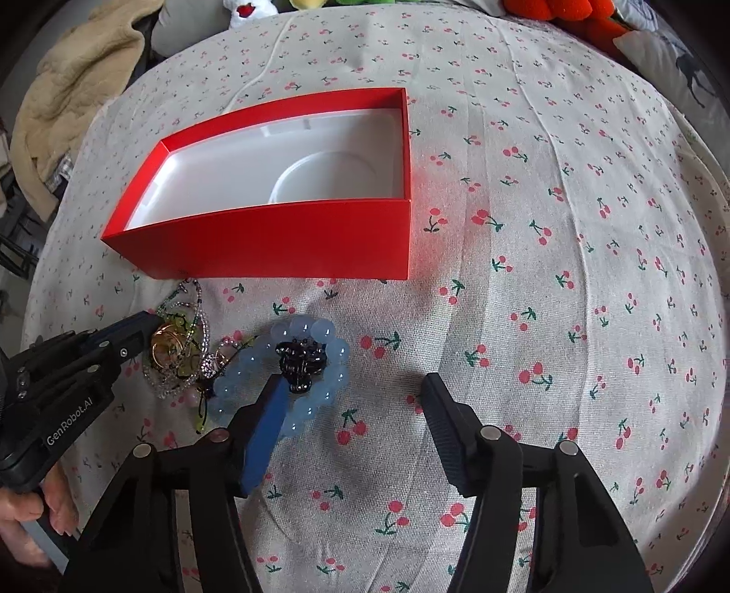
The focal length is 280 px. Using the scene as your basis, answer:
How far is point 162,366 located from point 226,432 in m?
0.106

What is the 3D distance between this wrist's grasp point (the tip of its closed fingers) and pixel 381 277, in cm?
5.3

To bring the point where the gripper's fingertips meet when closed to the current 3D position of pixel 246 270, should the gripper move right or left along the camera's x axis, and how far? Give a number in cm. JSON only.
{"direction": "left", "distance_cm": 6.1}

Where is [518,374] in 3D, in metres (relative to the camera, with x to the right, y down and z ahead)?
(0.076, 0.031, 0.114)

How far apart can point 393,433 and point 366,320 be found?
54mm

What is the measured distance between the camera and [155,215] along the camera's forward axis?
5.42 inches

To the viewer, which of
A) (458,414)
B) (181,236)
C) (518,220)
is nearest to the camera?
(458,414)

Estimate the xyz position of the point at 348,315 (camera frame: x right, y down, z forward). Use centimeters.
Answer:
(-0.4, 0.4, 13.6)

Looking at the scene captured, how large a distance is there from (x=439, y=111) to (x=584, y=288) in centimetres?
16.5

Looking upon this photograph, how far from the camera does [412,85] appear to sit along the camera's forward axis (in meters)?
0.186

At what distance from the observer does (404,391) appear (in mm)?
120

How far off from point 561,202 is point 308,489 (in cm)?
21.9

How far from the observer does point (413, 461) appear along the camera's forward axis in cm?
10.8

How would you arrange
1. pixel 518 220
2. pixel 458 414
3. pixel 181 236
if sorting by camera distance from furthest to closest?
pixel 518 220 → pixel 181 236 → pixel 458 414

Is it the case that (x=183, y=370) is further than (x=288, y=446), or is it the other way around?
(x=183, y=370)

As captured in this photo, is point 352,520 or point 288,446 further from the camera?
point 288,446

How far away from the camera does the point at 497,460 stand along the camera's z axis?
0.063 meters

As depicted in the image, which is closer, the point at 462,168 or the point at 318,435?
the point at 318,435

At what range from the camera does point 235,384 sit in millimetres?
134

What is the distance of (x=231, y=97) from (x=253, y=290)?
250mm

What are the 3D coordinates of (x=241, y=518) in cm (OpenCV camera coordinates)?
(-5.8, 10.6, 10.3)

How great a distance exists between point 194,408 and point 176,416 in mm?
16

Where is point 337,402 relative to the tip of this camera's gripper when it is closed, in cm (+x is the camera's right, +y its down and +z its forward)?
(-1.0, 0.7, -0.5)

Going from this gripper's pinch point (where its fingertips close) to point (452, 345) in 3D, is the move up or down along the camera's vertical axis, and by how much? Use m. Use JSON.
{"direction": "up", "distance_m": 0.019}

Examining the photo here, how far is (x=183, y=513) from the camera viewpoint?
0.105 metres

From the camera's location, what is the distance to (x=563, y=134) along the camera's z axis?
0.516ft

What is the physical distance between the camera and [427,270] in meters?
0.136
